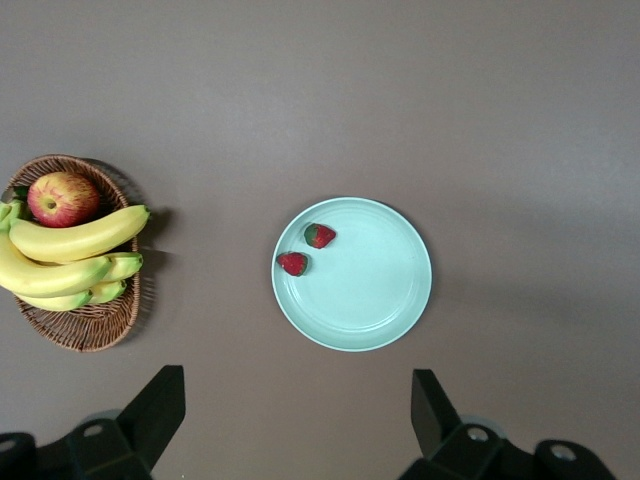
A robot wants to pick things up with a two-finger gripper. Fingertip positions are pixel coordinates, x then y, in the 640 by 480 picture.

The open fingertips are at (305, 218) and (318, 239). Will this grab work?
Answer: No

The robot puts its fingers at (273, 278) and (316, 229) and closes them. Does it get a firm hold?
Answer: No

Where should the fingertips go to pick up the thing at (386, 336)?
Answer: [[270, 246], [317, 262]]

